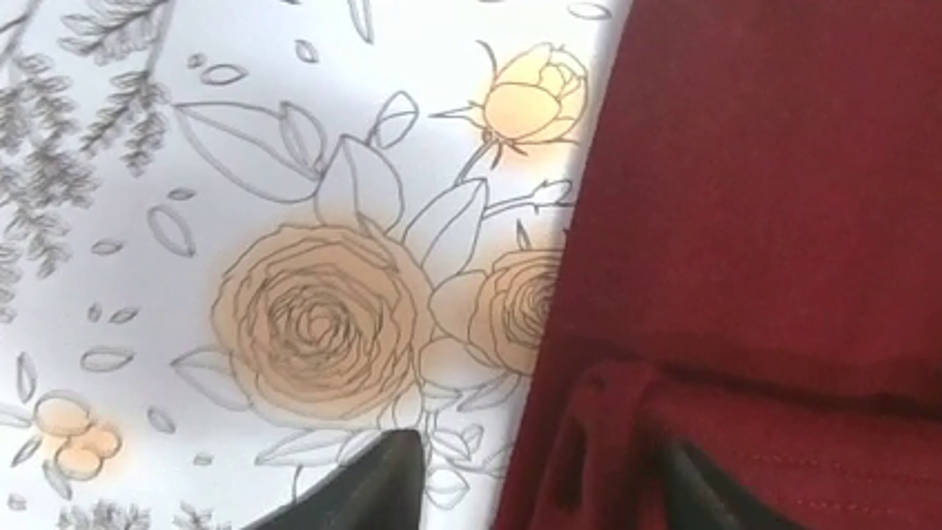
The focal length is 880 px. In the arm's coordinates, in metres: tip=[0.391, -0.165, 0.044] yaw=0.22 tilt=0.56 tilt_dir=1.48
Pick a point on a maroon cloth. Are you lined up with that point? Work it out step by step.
Maroon cloth: at (920, 248)
Spot straight below the gripper: (513, 399)
Gap right in the image ~ 0.077 m
Gap up in the image ~ 0.030 m
Image right, in the arm's axes = (cos(yaw), sin(yaw)) = (cos(0.22), sin(0.22)) = (0.976, 0.218)
Image up, in the arm's axes = (-sin(yaw), cos(yaw)) = (-0.218, 0.976)
Move = gap right * image right + gap up * image up = 0.077 * (0.976, 0.218) + 0.030 * (-0.218, 0.976) = (0.069, 0.046) m
Target = tip + move = (0.391, -0.165) + (0.069, 0.046) = (0.460, -0.119) m
Length of the move = sqrt(0.069**2 + 0.046**2) = 0.083 m
Lined up (within 0.02 m)? 0.083 >= 0.02, so no
